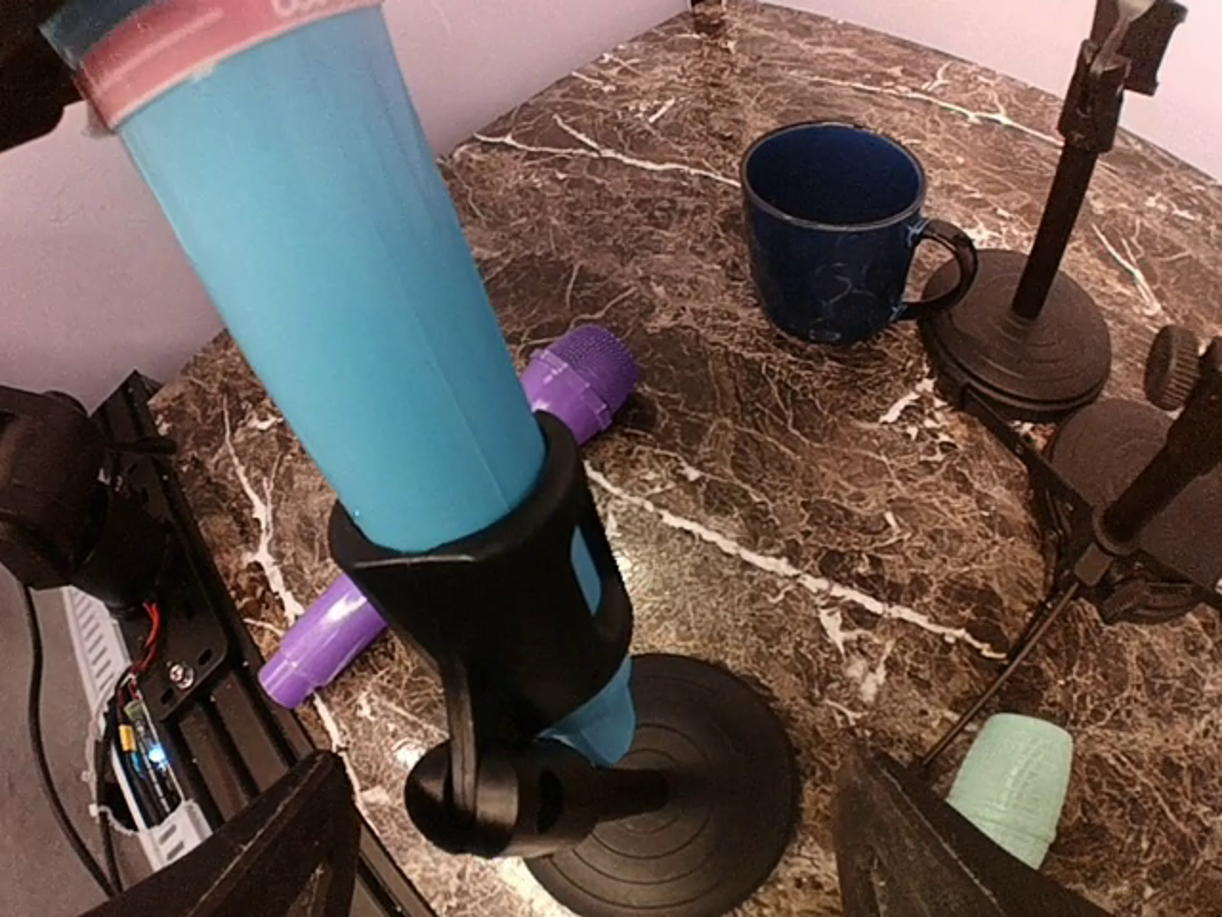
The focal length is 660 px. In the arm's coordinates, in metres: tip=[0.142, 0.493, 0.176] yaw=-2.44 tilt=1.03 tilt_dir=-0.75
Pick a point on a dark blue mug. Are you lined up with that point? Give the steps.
Dark blue mug: pixel (833, 191)
Where the gripper would land if it went straight down: (677, 815)
Gap right in the picture ≈ 0.109 m
Gap up in the picture ≈ 0.279 m
Picture right, in the arm's axes = (cos(yaw), sin(yaw)) = (cos(-2.44), sin(-2.44)) = (-0.764, -0.645)
Picture up, in the arm's axes = (-sin(yaw), cos(yaw)) = (0.645, -0.764)
Move = gap right · picture right + gap up · picture up = 0.109 · (-0.764, -0.645) + 0.279 · (0.645, -0.764) = (0.097, -0.283) m
New position = tip + move = (0.142, 0.493) + (0.097, -0.283) = (0.239, 0.210) m
Distance to move = √(0.097² + (-0.283)²) = 0.299 m
Lined up (within 0.02 m)? 0.299 ≥ 0.02, so no
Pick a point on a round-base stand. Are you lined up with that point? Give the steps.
Round-base stand: pixel (1037, 367)
Where the gripper would land if it went straight down: (677, 815)
Gap right in the picture ≈ 0.193 m
Gap up in the picture ≈ 0.174 m
Picture right, in the arm's axes = (cos(yaw), sin(yaw)) = (cos(-2.44), sin(-2.44)) = (-0.764, -0.645)
Picture up, in the arm's axes = (-sin(yaw), cos(yaw)) = (0.645, -0.764)
Move = gap right · picture right + gap up · picture up = 0.193 · (-0.764, -0.645) + 0.174 · (0.645, -0.764) = (-0.035, -0.257) m
New position = tip + move = (0.142, 0.493) + (-0.035, -0.257) = (0.107, 0.236) m
Distance to move = √((-0.035)² + (-0.257)²) = 0.259 m
Lined up (within 0.02 m)? 0.259 ≥ 0.02, so no
